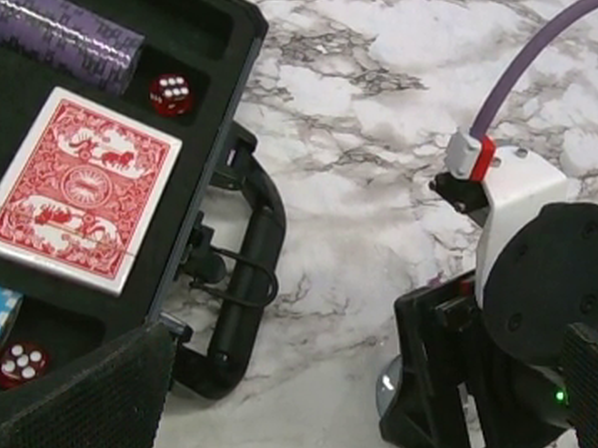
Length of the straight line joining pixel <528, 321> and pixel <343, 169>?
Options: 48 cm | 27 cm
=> 27 cm
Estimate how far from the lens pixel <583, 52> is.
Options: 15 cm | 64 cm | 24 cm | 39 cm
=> 64 cm
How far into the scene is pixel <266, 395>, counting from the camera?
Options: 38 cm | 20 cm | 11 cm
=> 38 cm
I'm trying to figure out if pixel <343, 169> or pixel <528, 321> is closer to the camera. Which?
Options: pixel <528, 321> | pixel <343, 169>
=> pixel <528, 321>
